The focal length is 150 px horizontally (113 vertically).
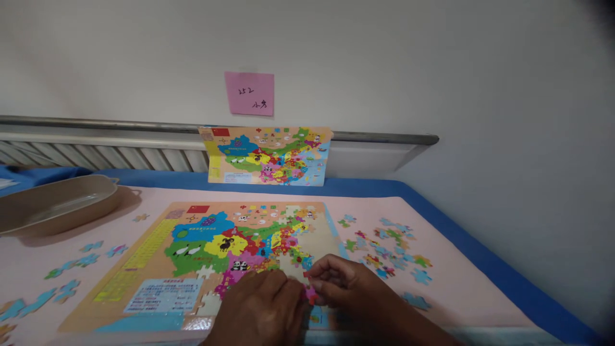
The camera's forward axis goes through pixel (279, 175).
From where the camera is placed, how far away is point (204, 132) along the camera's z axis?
486mm

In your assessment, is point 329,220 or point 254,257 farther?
point 329,220

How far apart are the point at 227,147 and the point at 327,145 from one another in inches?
13.26

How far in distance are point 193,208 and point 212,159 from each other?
0.240m

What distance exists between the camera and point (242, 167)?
561mm

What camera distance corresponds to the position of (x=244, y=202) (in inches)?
18.06

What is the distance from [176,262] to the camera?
11.72 inches

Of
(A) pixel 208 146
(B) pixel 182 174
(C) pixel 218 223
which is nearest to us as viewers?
(C) pixel 218 223

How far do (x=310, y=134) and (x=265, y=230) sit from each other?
0.389 metres

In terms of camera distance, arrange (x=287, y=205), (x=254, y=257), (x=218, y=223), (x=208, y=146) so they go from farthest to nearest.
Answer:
(x=208, y=146), (x=287, y=205), (x=218, y=223), (x=254, y=257)

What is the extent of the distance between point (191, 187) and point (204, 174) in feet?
0.342

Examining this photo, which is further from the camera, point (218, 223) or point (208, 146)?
point (208, 146)

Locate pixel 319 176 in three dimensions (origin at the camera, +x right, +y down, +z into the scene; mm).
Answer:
(143, 7, 549)

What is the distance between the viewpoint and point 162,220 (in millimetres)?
395

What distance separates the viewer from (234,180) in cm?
56.5

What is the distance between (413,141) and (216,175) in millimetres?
691

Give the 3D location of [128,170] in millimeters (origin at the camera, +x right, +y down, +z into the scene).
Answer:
(-665, -22, 665)

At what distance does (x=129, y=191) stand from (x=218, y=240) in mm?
424

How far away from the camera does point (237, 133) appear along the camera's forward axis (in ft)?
1.581

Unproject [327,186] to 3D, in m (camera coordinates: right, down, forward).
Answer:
(0.175, 0.060, 0.558)

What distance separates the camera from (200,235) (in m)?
0.352

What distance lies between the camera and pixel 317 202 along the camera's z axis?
0.462m
